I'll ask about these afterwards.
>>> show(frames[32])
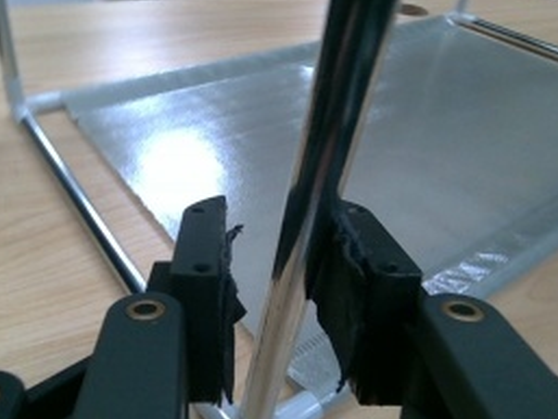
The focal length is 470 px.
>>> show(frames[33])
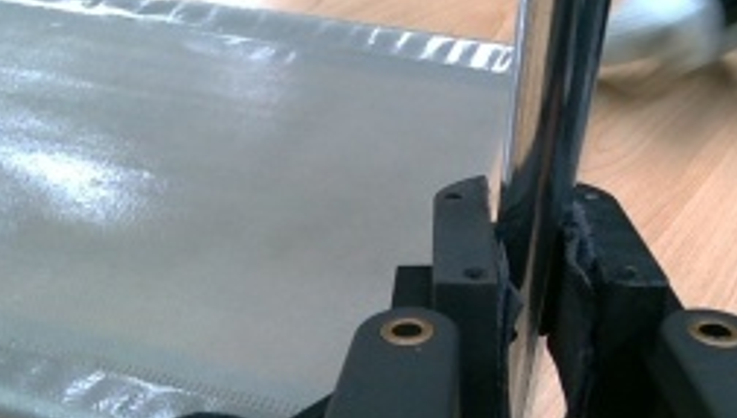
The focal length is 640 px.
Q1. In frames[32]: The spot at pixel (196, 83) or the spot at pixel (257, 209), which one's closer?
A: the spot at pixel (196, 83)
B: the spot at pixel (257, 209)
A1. B: the spot at pixel (257, 209)

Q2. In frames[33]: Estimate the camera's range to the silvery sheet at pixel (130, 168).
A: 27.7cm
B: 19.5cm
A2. A: 27.7cm

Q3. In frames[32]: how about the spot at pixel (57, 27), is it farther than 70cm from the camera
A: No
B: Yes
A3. A: No

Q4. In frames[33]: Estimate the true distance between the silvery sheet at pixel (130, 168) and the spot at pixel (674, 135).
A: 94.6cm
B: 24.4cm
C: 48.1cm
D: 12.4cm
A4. B: 24.4cm

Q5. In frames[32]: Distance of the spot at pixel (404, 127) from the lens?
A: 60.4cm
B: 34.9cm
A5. B: 34.9cm

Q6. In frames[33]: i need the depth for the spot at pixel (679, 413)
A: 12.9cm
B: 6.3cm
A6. B: 6.3cm

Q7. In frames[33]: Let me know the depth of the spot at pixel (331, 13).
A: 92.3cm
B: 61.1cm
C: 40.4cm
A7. C: 40.4cm

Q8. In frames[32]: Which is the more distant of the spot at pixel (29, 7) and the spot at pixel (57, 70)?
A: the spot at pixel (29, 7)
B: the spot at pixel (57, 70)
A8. A: the spot at pixel (29, 7)

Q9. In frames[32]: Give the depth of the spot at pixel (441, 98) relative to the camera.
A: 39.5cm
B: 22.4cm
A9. A: 39.5cm

